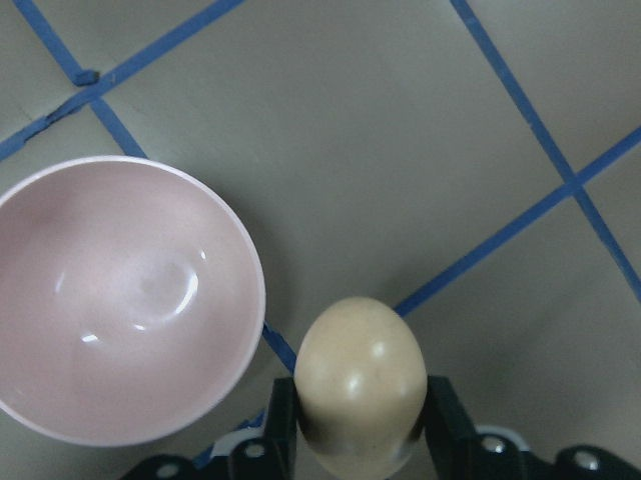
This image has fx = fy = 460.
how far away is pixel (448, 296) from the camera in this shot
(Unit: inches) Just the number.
13
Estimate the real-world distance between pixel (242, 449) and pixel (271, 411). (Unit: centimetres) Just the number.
2
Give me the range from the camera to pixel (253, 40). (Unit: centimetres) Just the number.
30
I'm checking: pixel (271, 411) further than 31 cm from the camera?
No.
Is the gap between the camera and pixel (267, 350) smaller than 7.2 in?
No.
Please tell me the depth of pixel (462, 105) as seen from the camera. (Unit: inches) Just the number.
13
